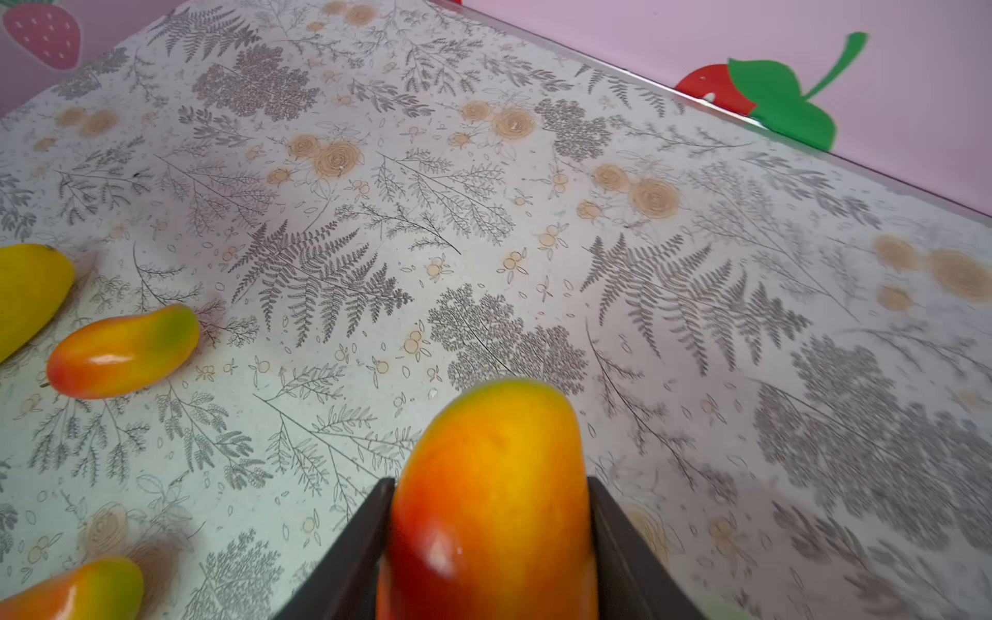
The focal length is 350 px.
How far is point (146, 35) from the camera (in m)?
0.436
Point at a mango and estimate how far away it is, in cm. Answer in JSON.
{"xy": [491, 552], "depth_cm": 6.7}
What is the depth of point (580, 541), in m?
0.076
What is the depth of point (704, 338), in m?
0.244
